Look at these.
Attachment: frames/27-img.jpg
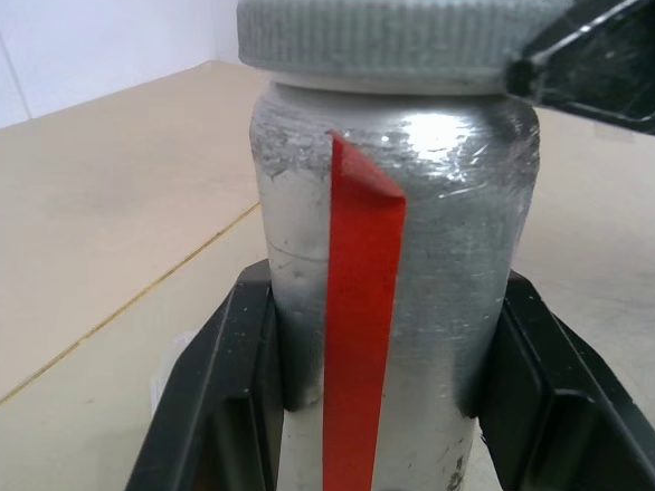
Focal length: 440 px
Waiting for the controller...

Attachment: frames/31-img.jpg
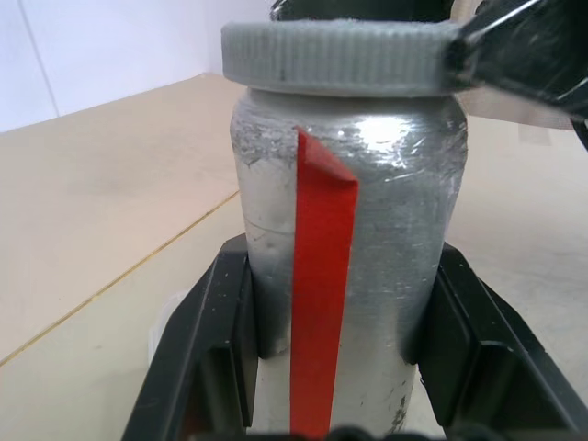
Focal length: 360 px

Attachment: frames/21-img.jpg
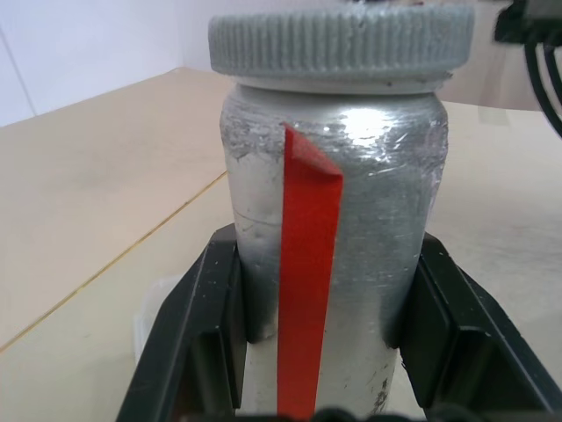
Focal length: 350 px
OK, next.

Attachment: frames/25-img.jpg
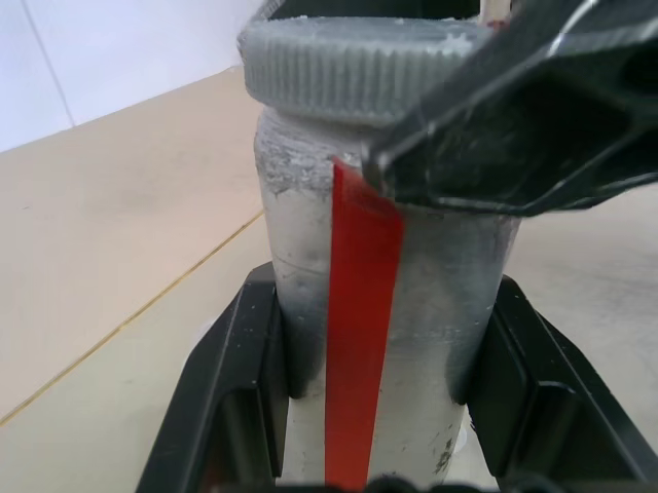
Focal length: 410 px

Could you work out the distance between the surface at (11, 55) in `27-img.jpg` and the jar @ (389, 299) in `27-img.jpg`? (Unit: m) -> ~0.648 m
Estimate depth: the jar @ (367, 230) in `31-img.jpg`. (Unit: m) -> ~0.059 m
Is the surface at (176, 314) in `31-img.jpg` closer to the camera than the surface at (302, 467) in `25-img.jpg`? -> yes
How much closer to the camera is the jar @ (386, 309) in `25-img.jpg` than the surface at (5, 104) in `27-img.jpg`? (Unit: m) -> 0.469 m
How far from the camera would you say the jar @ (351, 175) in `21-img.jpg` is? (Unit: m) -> ~0.056 m
